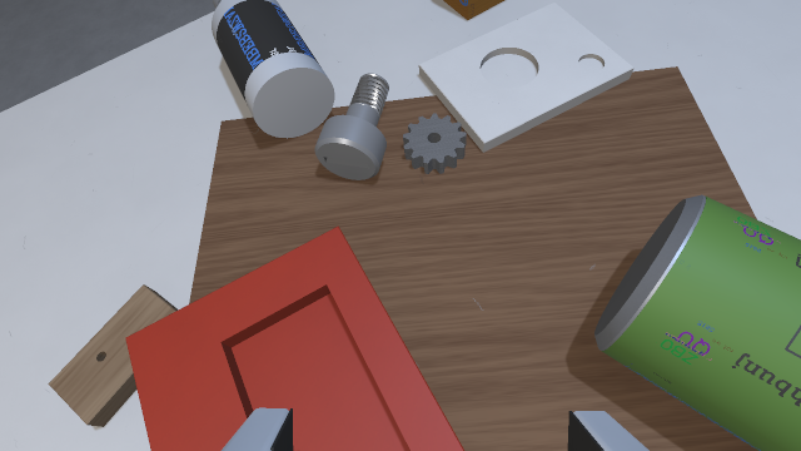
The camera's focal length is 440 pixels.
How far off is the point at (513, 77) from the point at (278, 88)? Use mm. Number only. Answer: 149
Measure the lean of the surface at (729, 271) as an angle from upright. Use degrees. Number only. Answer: 81
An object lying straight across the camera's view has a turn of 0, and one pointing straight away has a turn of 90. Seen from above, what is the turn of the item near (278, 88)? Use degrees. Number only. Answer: 62
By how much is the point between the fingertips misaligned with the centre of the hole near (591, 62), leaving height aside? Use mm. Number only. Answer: 243
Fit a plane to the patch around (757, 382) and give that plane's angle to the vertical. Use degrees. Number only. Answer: 37
